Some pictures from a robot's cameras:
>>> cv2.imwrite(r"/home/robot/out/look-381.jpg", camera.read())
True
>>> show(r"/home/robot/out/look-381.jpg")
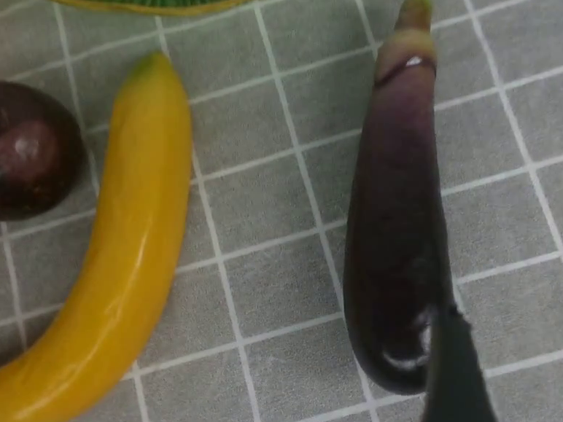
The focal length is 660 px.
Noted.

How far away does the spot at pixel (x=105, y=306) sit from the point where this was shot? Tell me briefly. Roughly 27.0 cm from the viewpoint.
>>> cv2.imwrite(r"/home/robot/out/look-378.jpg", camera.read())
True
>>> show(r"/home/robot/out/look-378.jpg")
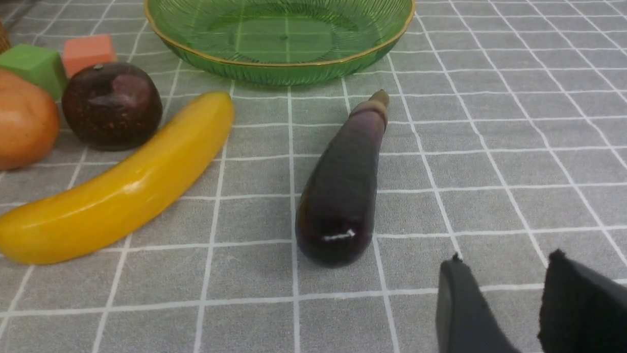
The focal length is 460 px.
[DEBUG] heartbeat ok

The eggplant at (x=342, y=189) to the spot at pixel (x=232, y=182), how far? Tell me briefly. I get 9.5 cm.
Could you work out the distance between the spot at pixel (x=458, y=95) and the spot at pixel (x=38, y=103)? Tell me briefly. My estimate is 31.4 cm.
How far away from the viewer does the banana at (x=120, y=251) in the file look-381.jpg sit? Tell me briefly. 27.3 cm, roughly.
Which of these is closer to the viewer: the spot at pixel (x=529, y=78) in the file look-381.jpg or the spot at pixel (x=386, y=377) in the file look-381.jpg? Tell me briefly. Closer: the spot at pixel (x=386, y=377) in the file look-381.jpg
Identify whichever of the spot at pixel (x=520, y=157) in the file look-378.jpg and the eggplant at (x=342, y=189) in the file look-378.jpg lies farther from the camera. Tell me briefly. It's the spot at pixel (x=520, y=157) in the file look-378.jpg.
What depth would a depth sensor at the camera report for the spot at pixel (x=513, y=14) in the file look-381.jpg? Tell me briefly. About 30.0 cm.
